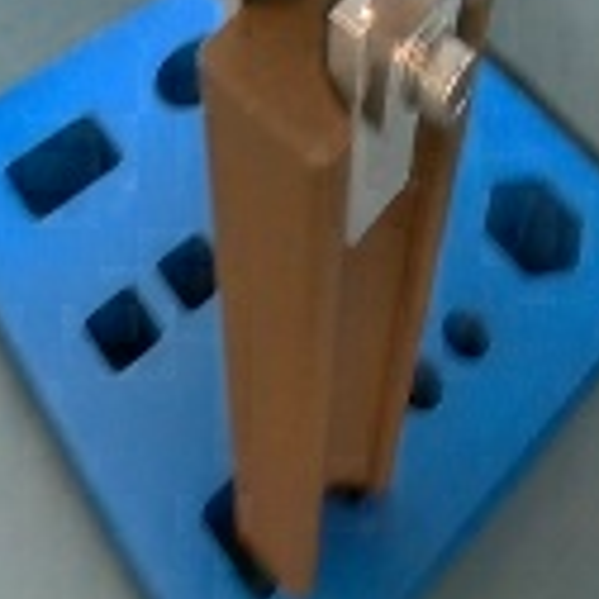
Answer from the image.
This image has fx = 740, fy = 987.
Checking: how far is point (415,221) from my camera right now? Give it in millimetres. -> 161 millimetres.
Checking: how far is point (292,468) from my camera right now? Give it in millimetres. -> 176 millimetres.
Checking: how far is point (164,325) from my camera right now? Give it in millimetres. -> 272 millimetres.
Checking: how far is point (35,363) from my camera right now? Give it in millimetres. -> 261 millimetres.
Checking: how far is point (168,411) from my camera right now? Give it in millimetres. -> 257 millimetres.
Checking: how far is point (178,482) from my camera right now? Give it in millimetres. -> 247 millimetres.
